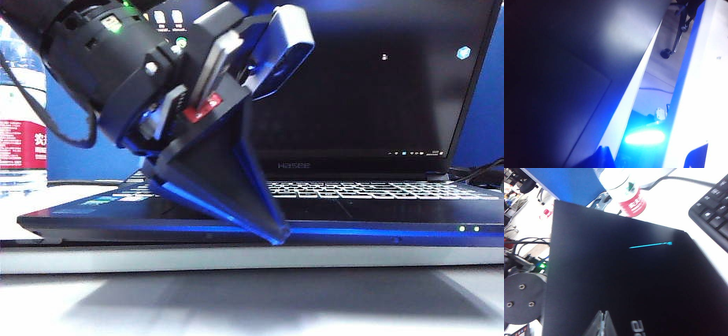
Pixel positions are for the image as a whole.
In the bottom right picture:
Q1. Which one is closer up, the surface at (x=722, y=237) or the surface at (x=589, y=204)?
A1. The surface at (x=722, y=237).

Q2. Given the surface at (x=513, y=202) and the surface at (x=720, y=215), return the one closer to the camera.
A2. The surface at (x=720, y=215).

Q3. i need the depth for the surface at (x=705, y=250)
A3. 28.0 cm.

